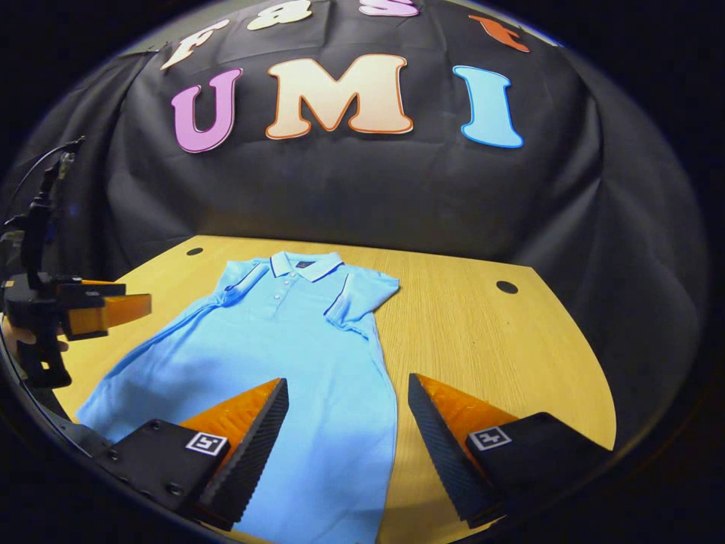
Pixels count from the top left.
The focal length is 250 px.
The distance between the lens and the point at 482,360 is 30 cm.
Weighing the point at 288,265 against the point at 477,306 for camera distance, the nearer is the point at 477,306.
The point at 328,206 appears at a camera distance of 59 cm.
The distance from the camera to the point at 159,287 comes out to 41 cm.
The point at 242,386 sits 24 cm from the camera.
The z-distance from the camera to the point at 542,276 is 64 cm.
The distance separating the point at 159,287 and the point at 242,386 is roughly 38 cm.
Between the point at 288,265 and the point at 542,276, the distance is 77 cm.
